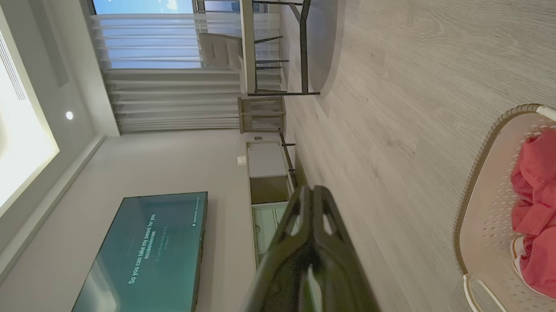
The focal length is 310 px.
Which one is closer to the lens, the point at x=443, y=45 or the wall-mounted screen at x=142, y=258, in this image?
the point at x=443, y=45
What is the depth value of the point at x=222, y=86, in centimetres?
421.0 cm
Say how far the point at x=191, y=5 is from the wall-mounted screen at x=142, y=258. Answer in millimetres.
2889 mm
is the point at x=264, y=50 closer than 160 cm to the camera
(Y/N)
N
